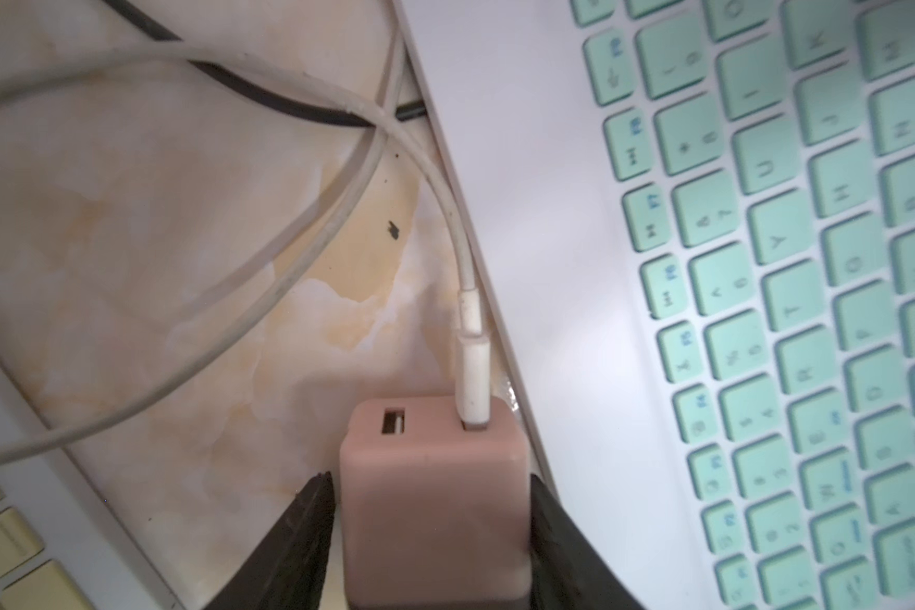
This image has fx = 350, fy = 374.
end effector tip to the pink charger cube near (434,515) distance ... 2.6 centimetres
